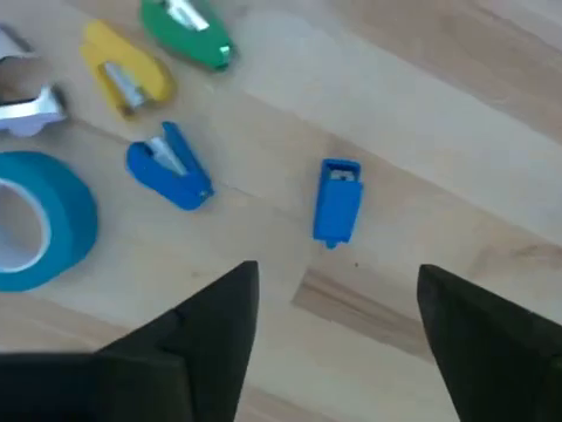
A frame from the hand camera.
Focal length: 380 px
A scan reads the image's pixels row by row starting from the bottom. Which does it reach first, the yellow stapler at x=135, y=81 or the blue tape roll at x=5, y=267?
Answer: the blue tape roll
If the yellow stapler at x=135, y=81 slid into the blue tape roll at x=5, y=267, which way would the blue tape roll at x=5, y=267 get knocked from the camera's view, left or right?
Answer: left
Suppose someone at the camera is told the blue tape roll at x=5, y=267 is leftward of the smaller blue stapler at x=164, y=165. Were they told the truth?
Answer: yes
